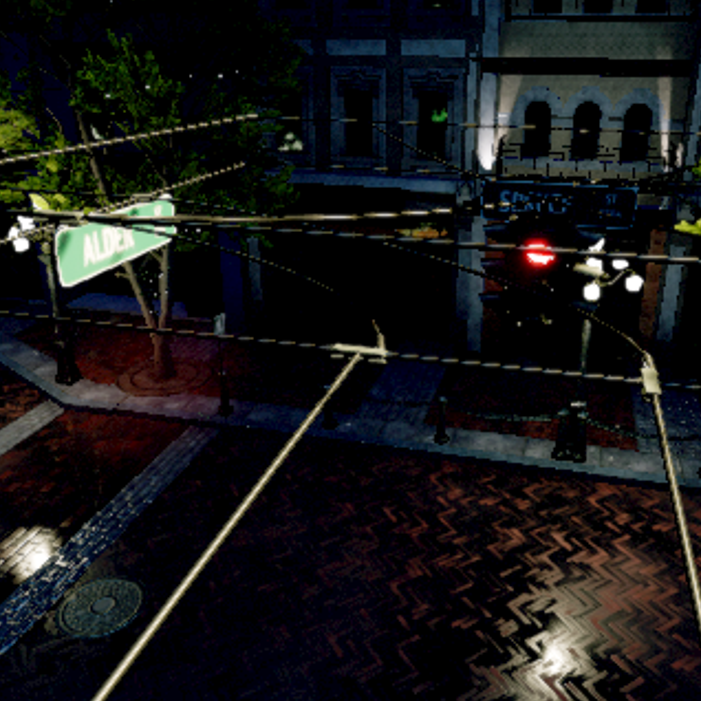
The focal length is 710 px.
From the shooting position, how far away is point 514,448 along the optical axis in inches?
466

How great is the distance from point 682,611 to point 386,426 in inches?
222

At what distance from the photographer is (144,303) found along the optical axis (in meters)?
14.1

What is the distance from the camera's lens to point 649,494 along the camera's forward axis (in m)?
10.8

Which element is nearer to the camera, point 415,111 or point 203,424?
point 203,424

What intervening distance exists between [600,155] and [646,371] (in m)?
10.7

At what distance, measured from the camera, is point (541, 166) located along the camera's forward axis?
554 inches

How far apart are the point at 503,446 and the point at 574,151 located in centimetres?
644

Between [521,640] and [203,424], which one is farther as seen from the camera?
[203,424]

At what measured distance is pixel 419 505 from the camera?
10.7 meters

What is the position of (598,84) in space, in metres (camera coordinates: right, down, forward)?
(4.95, -5.28, 13.21)

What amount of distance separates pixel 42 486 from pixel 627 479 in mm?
9106

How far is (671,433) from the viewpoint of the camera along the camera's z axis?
1214 cm

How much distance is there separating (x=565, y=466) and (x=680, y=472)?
71.5 inches

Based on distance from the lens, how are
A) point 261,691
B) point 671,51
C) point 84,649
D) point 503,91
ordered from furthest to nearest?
1. point 503,91
2. point 671,51
3. point 84,649
4. point 261,691

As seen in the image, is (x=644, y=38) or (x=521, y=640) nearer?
(x=521, y=640)

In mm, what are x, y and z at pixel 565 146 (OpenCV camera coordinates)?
(4066, -3837, 12613)

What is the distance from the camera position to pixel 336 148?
50.3ft

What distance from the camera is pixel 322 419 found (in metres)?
12.9

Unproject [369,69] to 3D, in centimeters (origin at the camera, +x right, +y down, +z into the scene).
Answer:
(46, -595, 1445)

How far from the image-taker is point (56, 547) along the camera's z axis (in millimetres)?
10179

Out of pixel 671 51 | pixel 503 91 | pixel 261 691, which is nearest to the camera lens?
pixel 261 691

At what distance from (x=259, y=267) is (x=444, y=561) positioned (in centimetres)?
938
